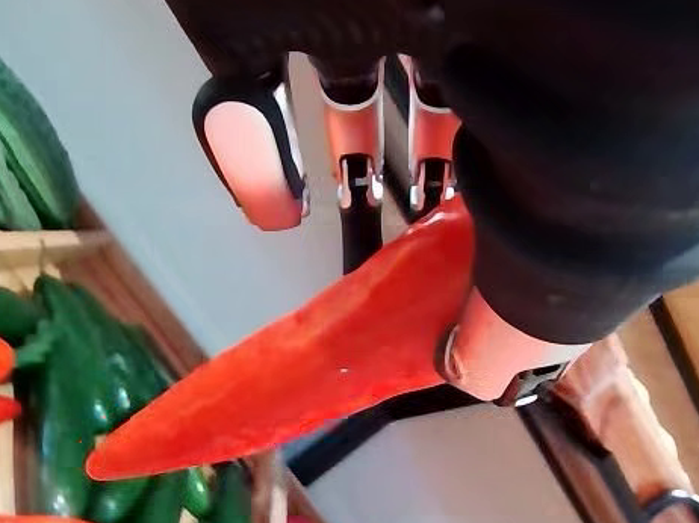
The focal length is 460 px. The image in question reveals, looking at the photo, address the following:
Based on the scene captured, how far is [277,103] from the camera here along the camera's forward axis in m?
0.107

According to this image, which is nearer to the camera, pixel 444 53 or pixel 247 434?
pixel 444 53

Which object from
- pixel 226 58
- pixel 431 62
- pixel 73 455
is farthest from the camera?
pixel 73 455

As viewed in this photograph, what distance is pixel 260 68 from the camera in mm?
102

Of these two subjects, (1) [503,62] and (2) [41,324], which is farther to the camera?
(2) [41,324]

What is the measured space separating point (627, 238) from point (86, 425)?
459mm

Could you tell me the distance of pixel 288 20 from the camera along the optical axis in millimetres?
82

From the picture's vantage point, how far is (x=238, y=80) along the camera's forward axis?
0.104 meters

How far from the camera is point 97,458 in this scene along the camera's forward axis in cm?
16.7

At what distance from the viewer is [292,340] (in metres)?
0.136

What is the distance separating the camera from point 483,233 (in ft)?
0.247

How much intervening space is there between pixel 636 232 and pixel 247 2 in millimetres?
70

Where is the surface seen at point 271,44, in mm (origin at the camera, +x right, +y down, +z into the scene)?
(-13, -38, 88)

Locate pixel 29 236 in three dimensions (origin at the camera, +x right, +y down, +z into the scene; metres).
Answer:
(-0.305, -0.021, 0.493)

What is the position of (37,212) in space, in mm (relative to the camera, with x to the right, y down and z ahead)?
(-320, -47, 532)

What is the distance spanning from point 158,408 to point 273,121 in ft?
0.339

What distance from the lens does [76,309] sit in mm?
478

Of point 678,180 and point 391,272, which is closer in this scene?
point 678,180

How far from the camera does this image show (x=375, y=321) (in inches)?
4.93

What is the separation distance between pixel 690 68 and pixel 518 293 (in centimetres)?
4.5

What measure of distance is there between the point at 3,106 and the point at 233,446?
1.681ft

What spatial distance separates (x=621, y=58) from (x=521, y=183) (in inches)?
0.77

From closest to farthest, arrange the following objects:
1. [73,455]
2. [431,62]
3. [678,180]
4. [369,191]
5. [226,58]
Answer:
[678,180] < [431,62] < [226,58] < [369,191] < [73,455]
